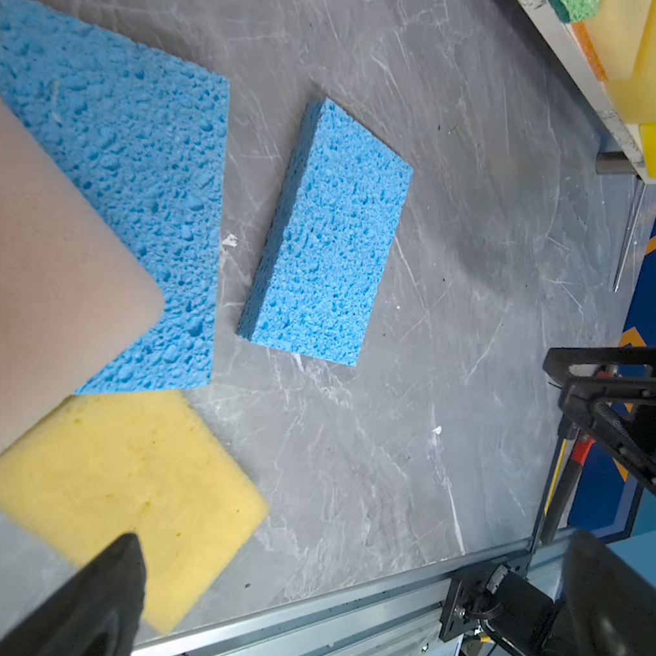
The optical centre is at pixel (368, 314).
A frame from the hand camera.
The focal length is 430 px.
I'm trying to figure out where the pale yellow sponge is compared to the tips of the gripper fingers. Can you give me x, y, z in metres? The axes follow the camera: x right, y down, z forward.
(-0.093, 0.018, 0.085)
